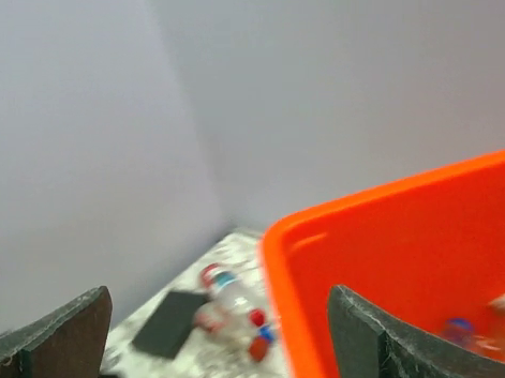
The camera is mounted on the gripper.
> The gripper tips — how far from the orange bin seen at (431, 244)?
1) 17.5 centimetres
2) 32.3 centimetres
2
